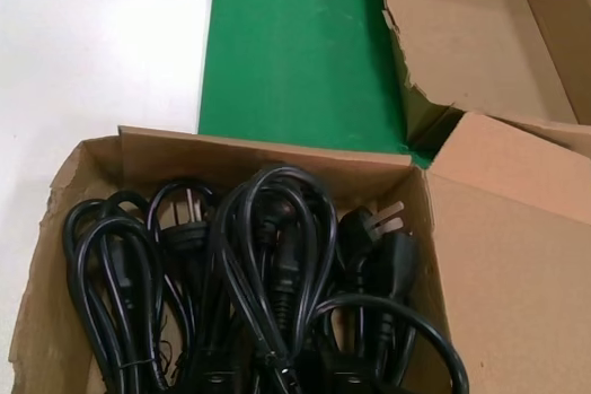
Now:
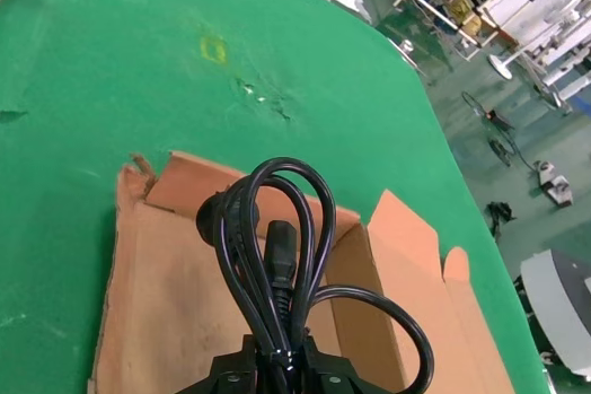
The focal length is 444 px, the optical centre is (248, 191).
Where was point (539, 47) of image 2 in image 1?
out of view
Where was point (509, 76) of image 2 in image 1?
out of view
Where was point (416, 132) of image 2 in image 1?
out of view
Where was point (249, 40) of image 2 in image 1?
out of view
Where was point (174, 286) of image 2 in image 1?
out of view
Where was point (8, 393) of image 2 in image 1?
[331, 39]
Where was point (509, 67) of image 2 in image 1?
out of view
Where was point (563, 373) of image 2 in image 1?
out of view
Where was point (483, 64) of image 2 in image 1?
out of view
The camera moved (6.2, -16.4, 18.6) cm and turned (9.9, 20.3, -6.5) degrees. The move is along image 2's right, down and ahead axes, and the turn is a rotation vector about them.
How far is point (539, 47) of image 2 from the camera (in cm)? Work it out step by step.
In image 1: out of view, so can't triangulate
Estimated depth ~ 499.6 cm
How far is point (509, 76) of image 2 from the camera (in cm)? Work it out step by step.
In image 1: out of view, so can't triangulate
Estimated depth ~ 483.2 cm
